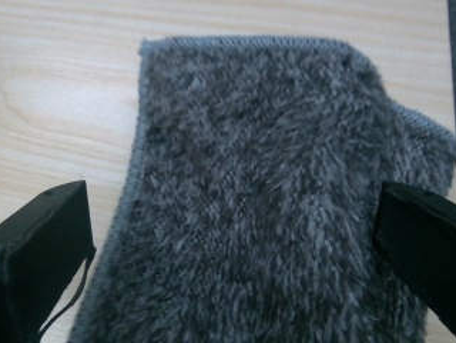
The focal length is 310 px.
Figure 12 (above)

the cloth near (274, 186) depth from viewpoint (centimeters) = 9.9
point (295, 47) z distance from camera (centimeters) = 12.5
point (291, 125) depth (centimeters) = 11.0
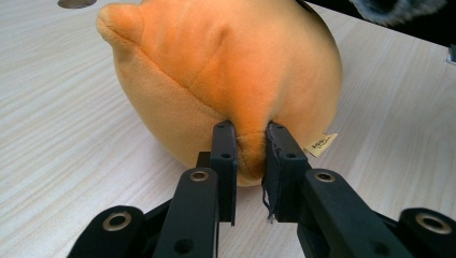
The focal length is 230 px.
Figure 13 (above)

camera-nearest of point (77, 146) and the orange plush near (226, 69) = orange plush near (226, 69)
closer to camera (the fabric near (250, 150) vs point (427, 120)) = fabric near (250, 150)
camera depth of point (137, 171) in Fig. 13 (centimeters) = 16.2
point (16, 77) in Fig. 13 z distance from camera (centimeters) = 21.6
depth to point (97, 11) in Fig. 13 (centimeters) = 31.1
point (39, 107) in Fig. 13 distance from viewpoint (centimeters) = 19.3
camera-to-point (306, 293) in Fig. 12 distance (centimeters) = 8.9
